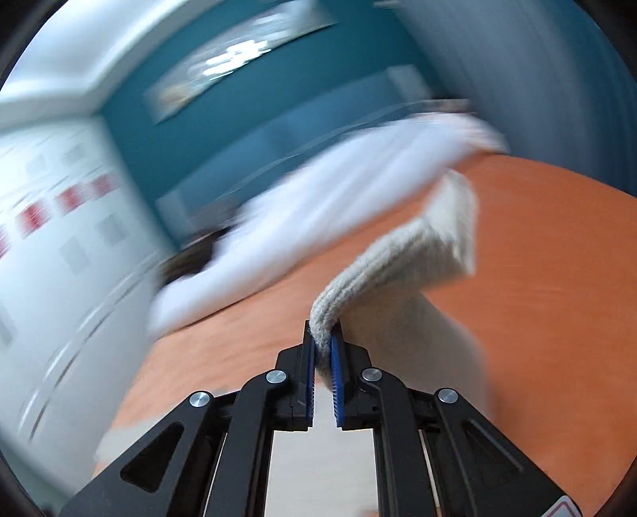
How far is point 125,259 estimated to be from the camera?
139.7 centimetres

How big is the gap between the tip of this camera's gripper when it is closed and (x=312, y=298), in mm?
467

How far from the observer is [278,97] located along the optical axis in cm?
130.9

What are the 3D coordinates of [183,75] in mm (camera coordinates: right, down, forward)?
(-1017, -1421, 1199)

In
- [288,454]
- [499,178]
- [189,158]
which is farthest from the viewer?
[189,158]

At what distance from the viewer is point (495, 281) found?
339mm

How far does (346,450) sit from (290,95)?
1714mm

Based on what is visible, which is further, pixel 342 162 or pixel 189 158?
pixel 189 158

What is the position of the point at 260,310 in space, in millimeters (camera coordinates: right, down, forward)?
(-169, 124, 679)

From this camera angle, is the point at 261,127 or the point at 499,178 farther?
the point at 261,127

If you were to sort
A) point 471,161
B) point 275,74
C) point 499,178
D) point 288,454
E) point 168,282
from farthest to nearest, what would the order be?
point 275,74 > point 168,282 > point 471,161 > point 499,178 > point 288,454

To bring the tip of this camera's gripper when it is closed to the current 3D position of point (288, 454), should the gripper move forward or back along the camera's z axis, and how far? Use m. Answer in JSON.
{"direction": "forward", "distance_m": 0.135}

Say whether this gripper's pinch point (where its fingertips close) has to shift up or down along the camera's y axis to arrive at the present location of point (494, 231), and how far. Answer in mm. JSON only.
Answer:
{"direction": "up", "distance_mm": 113}

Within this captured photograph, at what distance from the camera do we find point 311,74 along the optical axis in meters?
1.24

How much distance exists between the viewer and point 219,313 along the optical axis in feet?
2.62

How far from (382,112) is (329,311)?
1.60 metres

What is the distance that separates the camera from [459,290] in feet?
1.22

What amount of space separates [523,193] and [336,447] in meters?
0.69

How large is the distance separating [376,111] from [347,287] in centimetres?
158.5

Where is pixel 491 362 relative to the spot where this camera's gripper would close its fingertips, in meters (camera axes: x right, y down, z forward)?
(0.220, 0.087, 0.116)

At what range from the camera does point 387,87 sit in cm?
123.1

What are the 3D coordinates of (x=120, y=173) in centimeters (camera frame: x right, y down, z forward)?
(-171.7, -79.9, 149.1)

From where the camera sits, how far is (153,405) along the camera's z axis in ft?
1.70

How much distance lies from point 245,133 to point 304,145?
0.41 metres

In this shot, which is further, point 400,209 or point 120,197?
point 120,197

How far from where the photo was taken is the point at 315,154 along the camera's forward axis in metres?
1.42

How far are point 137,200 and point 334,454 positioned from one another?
222.2cm
